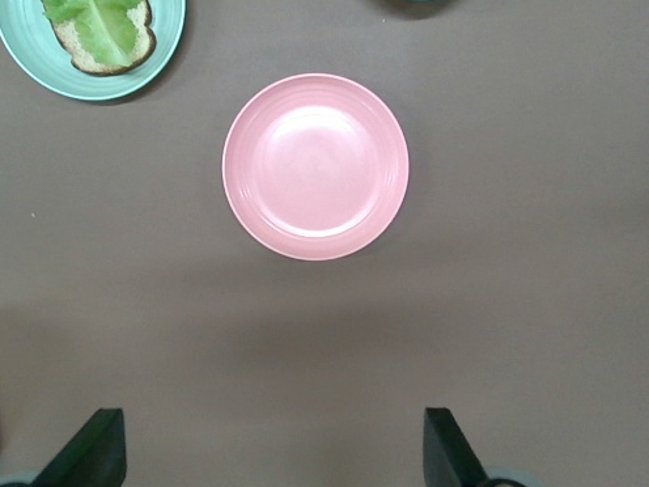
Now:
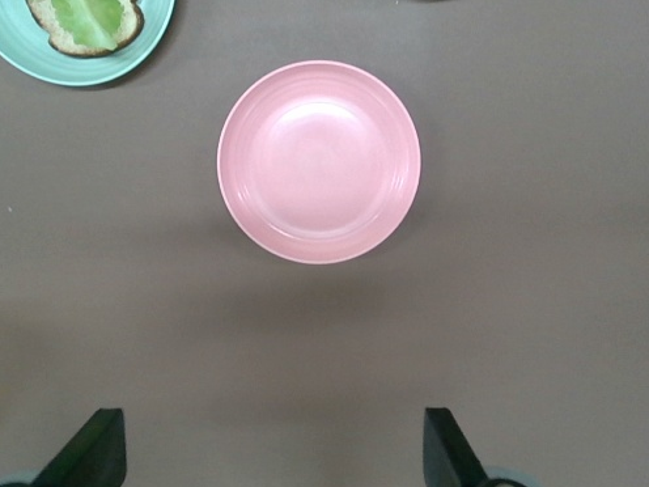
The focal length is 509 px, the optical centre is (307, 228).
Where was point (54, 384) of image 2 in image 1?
[70, 380]
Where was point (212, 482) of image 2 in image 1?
[219, 476]
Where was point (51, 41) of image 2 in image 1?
[73, 61]
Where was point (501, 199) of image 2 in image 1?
[486, 198]
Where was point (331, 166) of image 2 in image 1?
[327, 170]
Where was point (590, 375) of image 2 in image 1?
[580, 366]
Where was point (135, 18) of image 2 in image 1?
[148, 40]
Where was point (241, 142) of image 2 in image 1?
[244, 148]
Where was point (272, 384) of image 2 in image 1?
[276, 378]
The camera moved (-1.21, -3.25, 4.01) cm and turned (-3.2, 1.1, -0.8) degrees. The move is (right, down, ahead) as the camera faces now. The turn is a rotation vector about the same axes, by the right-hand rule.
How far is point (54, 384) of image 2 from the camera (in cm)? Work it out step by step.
Same point in image 1: (70, 380)
Lens distortion: small
Without the rotation = (70, 380) rotated by (3.2, -1.1, 0.8) degrees = (60, 347)
Parallax in y = 347 - 384 = -37 px
Pixels from centre = 347 - 228 = 119 px
Depth = (focal length * move down - pixels from centre * move ahead) / parallax = (509 * (-3.25) - 119 * 4.01) / (-37) = (-1654.25 - 477.19) / (-37) = -2131.44 / (-37) = 57.6 cm
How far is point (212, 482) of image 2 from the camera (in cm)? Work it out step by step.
Same point in image 1: (219, 476)
Lens distortion: small
Without the rotation = (219, 476) rotated by (3.2, -1.1, 0.8) degrees = (208, 441)
Parallax in y = 441 - 482 = -41 px
Pixels from centre = 441 - 228 = 213 px
Depth = (focal length * move down - pixels from centre * move ahead) / parallax = (509 * (-3.25) - 213 * 4.01) / (-41) = (-1654.25 - 854.13) / (-41) = -2508.38 / (-41) = 61.2 cm
